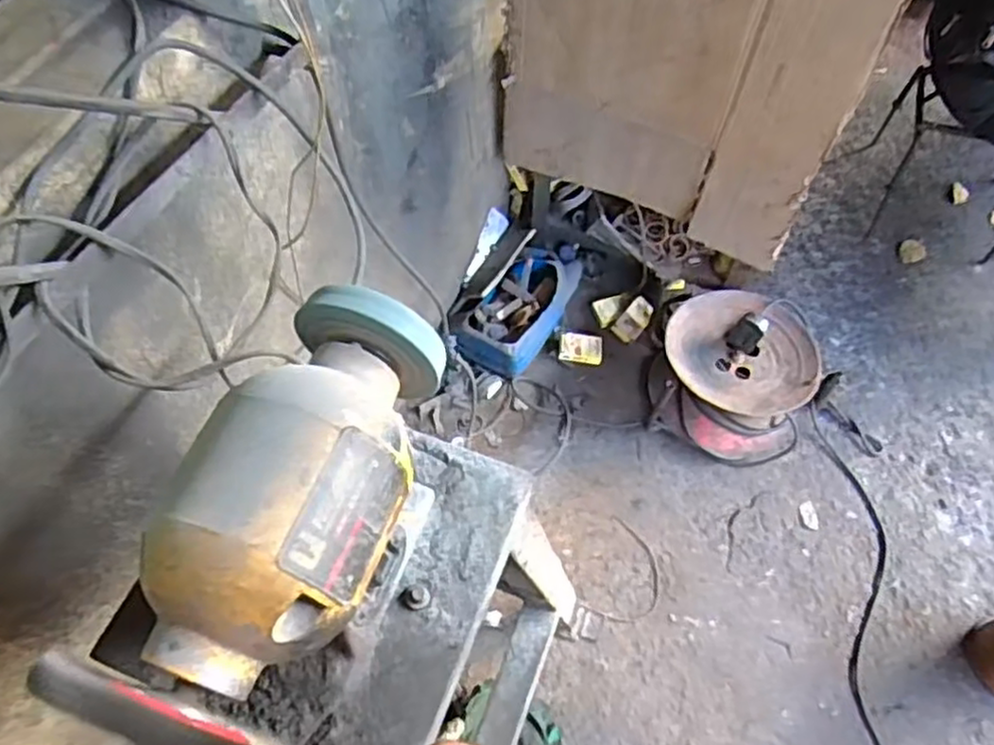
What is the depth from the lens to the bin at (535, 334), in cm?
158.6
